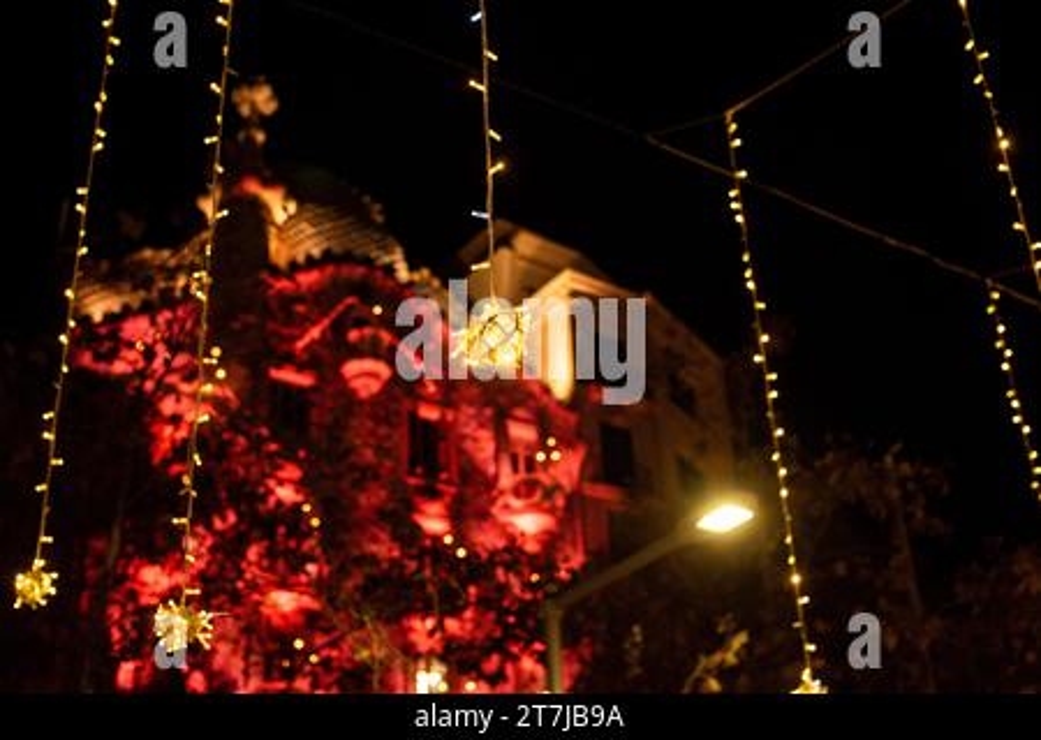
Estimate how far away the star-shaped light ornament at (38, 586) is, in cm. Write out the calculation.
Edges: (36, 557), (36, 609)
True size ≈ 28.3 cm
Size in the image = 609 - 557 = 52 px
Focal length ≈ 1110 px
Distance = focal length · true size / size in the image = 1110 · 28.3 / 52 = 604.1 cm
